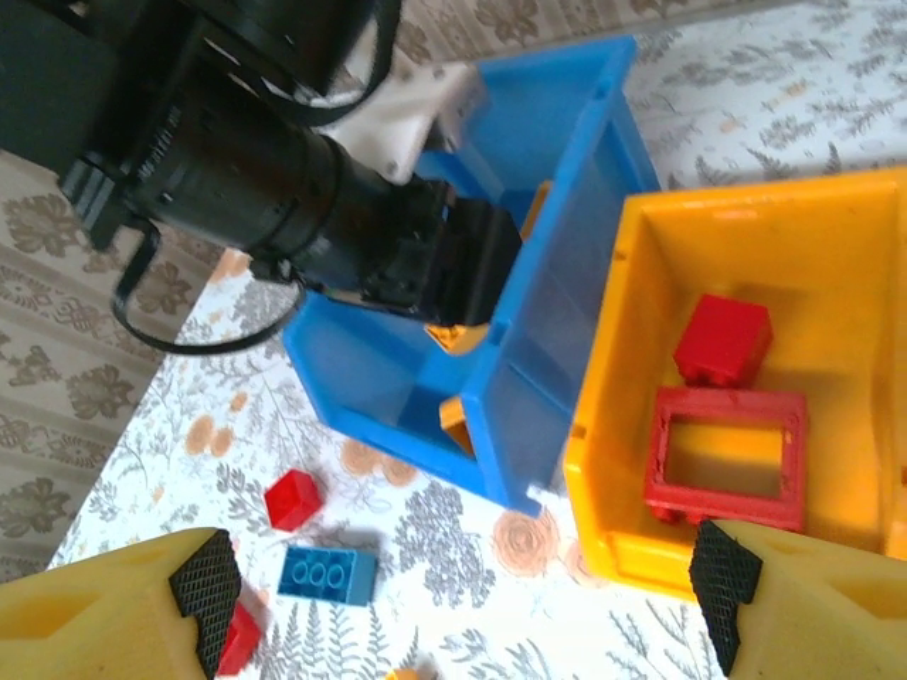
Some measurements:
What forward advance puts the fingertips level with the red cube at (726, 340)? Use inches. It's 6.7 in.
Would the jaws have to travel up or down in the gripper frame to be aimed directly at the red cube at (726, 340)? The gripper should go down.
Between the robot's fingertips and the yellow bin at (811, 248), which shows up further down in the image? In the image, the robot's fingertips appear further down.
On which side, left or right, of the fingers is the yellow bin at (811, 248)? The yellow bin at (811, 248)? right.
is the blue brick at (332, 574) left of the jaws Yes
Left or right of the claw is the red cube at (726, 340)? From what I can see, right.
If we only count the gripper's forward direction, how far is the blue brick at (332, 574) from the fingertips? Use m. Roughly 0.183 m ahead of the tips.
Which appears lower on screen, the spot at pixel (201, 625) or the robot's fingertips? The spot at pixel (201, 625) is lower in the camera image.
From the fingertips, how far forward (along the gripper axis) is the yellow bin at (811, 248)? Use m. Something like 0.180 m.
